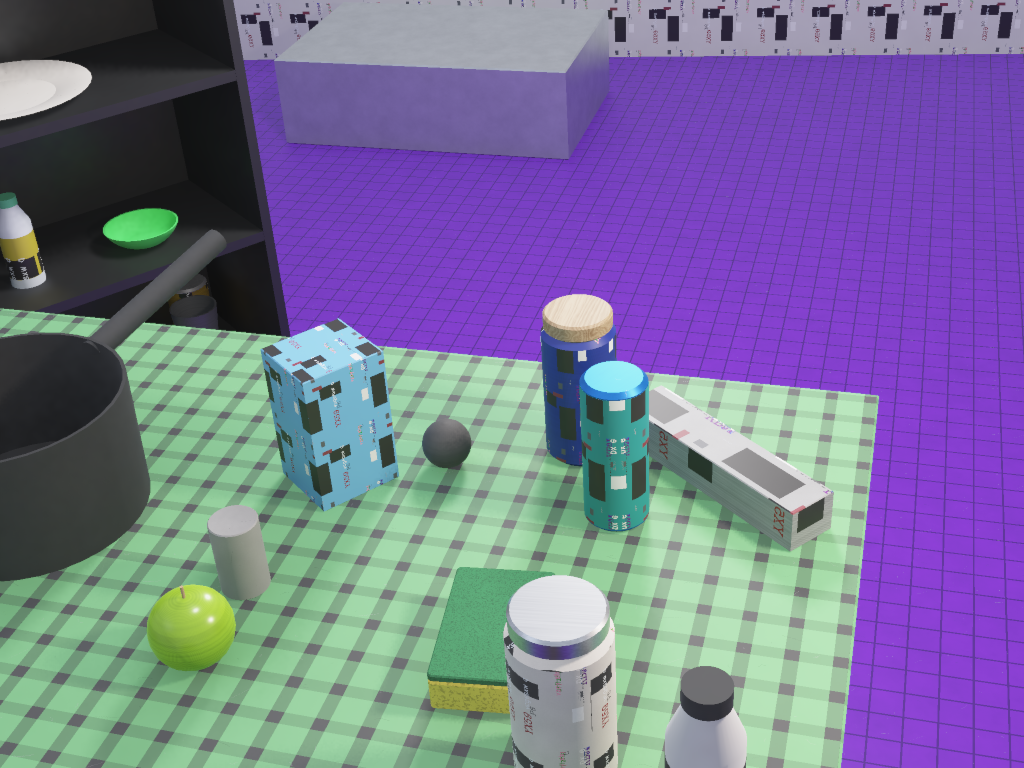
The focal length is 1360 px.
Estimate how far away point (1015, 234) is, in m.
3.268
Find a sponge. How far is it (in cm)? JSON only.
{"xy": [475, 641], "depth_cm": 95.2}
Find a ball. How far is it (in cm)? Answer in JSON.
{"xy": [446, 443], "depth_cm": 115.5}
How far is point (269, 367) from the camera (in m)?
1.118
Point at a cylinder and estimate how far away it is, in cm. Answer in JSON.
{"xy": [239, 552], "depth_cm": 102.6}
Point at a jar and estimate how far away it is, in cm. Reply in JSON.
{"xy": [565, 358], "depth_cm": 110.9}
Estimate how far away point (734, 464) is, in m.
1.099
